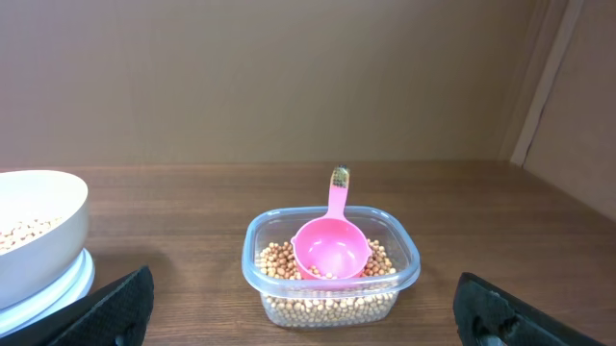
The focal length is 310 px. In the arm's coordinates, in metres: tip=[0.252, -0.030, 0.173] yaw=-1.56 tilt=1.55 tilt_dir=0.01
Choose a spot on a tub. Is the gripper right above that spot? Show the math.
Tub: pixel (331, 300)
Where the gripper would land: below the picture
Error right in the picture ≈ 0.027 m
Error up in the picture ≈ 0.125 m
Picture right, in the arm's axes = (cos(yaw), sin(yaw)) = (cos(-1.56), sin(-1.56)) = (0.011, -1.000)
Picture up, in the arm's axes = (-sin(yaw), cos(yaw)) = (1.000, 0.011)
Move = error right · picture right + error up · picture up = 0.027 · (0.011, -1.000) + 0.125 · (1.000, 0.011) = (0.125, -0.026) m
Goal = tip + move = (0.252, -0.030) + (0.125, -0.026) = (0.377, -0.056) m
Distance to move = √(0.125² + (-0.026)²) = 0.128 m
Lined up (within 0.02 m)? 0.128 ≥ 0.02, so no
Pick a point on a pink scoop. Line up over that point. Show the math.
Pink scoop: pixel (330, 251)
Where the gripper would land: below the picture
Error right in the picture ≈ 0.031 m
Error up in the picture ≈ 0.196 m
Picture right, in the arm's axes = (cos(yaw), sin(yaw)) = (cos(-1.56), sin(-1.56)) = (0.011, -1.000)
Picture up, in the arm's axes = (-sin(yaw), cos(yaw)) = (1.000, 0.011)
Move = error right · picture right + error up · picture up = 0.031 · (0.011, -1.000) + 0.196 · (1.000, 0.011) = (0.196, -0.029) m
Goal = tip + move = (0.252, -0.030) + (0.196, -0.029) = (0.448, -0.059) m
Distance to move = √(0.196² + (-0.029)²) = 0.198 m
Lined up before moving (within 0.02 m)? 0.198 ≥ 0.02, so no
